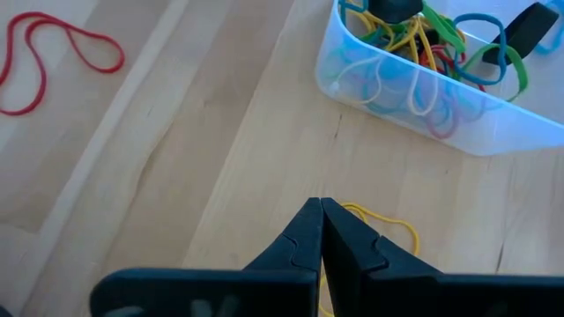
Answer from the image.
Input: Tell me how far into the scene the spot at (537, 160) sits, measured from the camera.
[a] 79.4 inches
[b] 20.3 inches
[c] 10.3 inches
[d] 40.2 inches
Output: [c]
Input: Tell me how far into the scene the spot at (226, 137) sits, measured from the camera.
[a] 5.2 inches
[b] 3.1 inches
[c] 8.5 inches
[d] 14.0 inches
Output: [c]
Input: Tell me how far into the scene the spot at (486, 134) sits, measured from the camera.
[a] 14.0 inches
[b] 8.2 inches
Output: [b]
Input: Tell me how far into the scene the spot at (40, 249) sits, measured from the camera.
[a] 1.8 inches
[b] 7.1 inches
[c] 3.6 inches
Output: [b]
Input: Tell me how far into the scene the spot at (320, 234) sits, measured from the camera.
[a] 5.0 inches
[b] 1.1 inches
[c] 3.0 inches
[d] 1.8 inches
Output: [c]
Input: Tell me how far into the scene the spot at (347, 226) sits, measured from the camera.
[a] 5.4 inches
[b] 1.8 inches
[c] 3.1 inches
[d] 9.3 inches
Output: [c]
